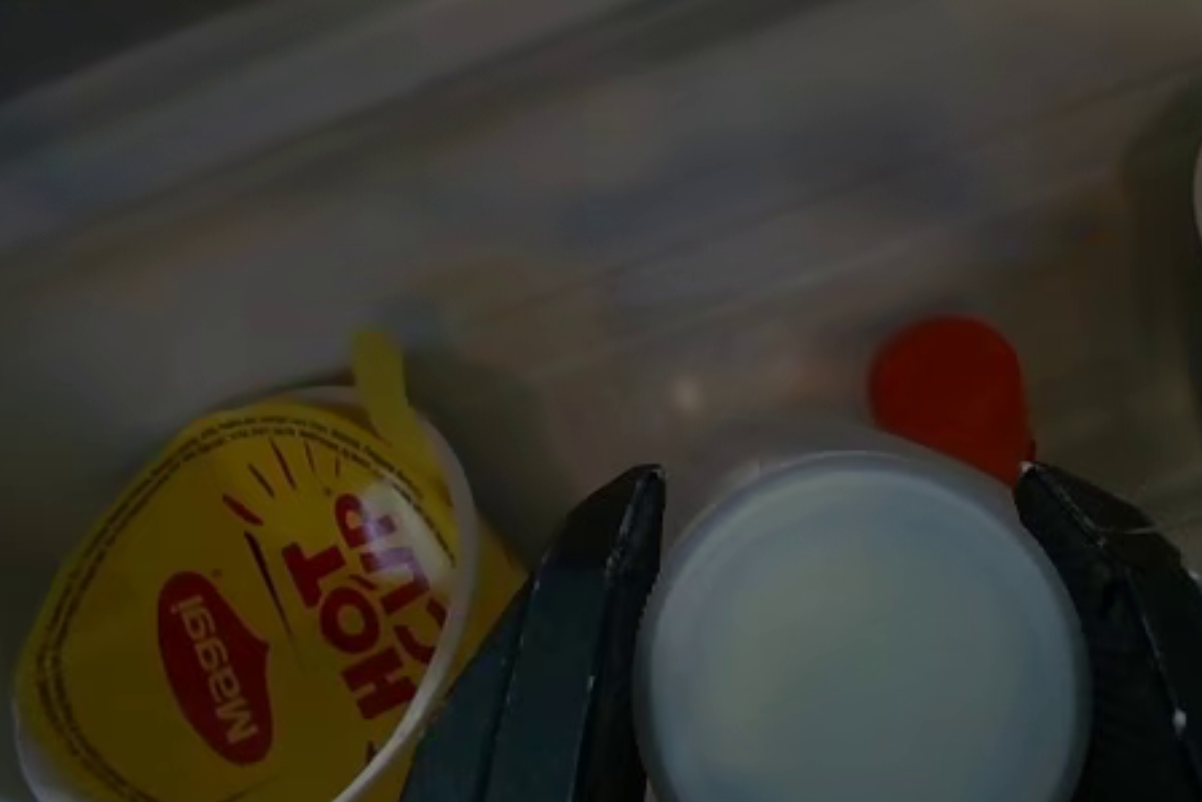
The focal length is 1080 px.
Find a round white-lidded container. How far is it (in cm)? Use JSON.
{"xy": [862, 669], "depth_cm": 8.2}
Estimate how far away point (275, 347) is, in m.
0.196
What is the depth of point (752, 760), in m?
0.080
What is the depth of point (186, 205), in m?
0.168
